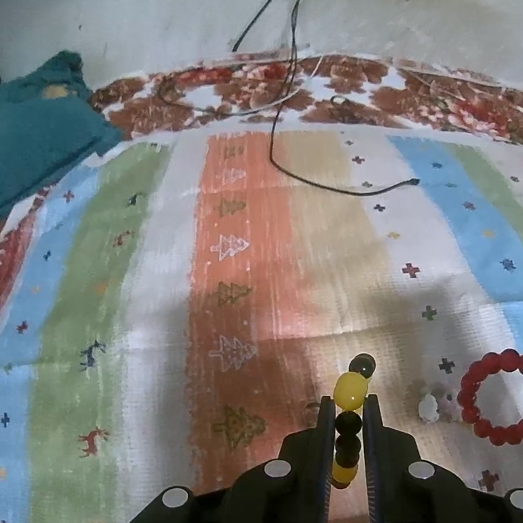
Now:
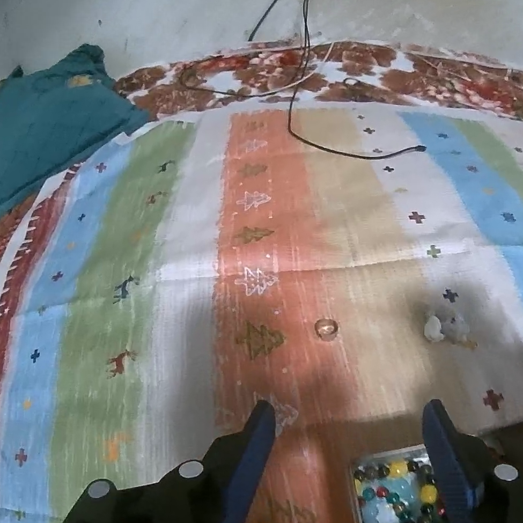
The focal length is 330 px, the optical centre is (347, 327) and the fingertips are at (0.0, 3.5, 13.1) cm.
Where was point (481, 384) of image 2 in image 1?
[477, 467]
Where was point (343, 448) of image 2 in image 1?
out of view
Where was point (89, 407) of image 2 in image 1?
[64, 488]
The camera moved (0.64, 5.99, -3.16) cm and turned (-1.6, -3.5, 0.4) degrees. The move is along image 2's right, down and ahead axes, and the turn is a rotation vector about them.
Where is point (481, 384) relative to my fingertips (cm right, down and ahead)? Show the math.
Match in image 1: (477, 467)
Lens distortion: too large to triangulate
Depth by eye ≈ 27.7 cm
Right of the camera ≈ 12.0 cm
Down from the camera ≈ 5.1 cm
Offset = (right, down, depth) - fingertips = (12.0, 5.1, 27.7) - (0.0, 3.5, 13.1) = (12.0, 1.6, 14.6) cm
Between the fingers? no
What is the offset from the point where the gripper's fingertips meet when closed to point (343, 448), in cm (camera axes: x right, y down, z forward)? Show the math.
Match in image 1: out of view, so can't triangulate
Depth by eye ≈ 23.8 cm
Right of the camera ≈ -0.4 cm
Down from the camera ≈ 9.2 cm
Offset = (right, down, depth) - fingertips = (-0.4, 9.2, 23.8) - (0.0, 3.5, 13.1) = (-0.4, 5.7, 10.7) cm
Between the fingers? no
